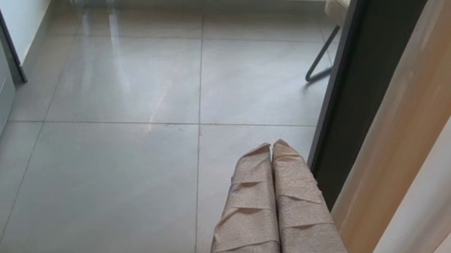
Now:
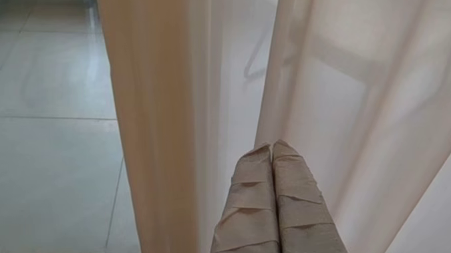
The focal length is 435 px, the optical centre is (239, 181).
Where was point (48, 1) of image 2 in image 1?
[100, 4]
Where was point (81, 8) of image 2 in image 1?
[135, 11]
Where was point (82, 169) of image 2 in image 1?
[160, 173]
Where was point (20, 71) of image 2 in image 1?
[82, 75]
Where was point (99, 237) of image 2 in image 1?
[187, 241]
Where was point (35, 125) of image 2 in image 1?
[105, 129]
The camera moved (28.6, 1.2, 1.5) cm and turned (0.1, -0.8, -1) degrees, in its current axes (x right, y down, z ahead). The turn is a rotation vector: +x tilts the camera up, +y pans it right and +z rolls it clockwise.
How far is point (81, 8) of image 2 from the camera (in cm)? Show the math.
In image 1: (135, 11)
Lens distortion: small
With the camera's turn undone = (135, 11) rotated by (-0.1, 0.8, 1) degrees = (144, 11)
Disparity in x = 144 − 81 = 63 px
Pixels from centre = 144 − 239 = -95 px
Depth = (focal length × move right − pixels from centre × move ahead) / disparity = (435 × 28.6 − (-95) × 1.5) / 63 = (12441 − (-142.5)) / 63 = 12583.5 / 63 = 199.7 cm
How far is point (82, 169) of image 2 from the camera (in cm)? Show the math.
In image 1: (160, 173)
Lens distortion: small
With the camera's turn undone = (160, 173) rotated by (-0.1, 0.8, 1) degrees = (166, 172)
Disparity in x = 166 − 82 = 84 px
Pixels from centre = 166 − 239 = -73 px
Depth = (focal length × move right − pixels from centre × move ahead) / disparity = (435 × 28.6 − (-73) × 1.5) / 84 = (12441 − (-109.5)) / 84 = 12550.5 / 84 = 149.4 cm
